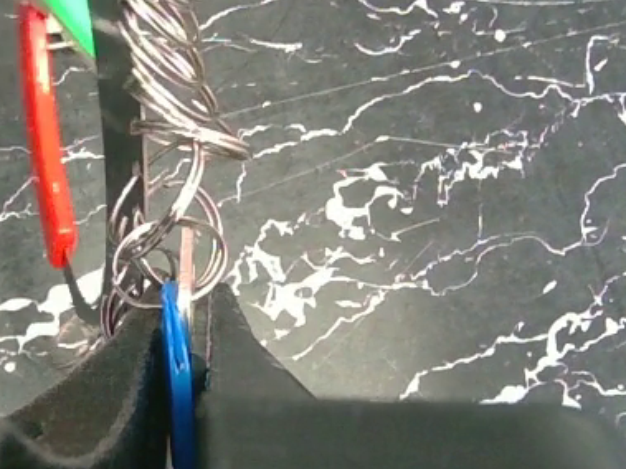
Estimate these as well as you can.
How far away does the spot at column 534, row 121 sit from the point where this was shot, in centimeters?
The camera is 40.8 cm from the spot at column 534, row 121.
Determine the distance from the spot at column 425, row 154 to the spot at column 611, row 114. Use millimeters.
Just about 122 mm.
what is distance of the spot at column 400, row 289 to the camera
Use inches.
It's 14.2 in away.
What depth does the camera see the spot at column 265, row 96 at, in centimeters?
Estimated at 36.1 cm.
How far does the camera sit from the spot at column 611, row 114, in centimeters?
42.5 cm, roughly.
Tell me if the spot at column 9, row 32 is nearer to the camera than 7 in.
no
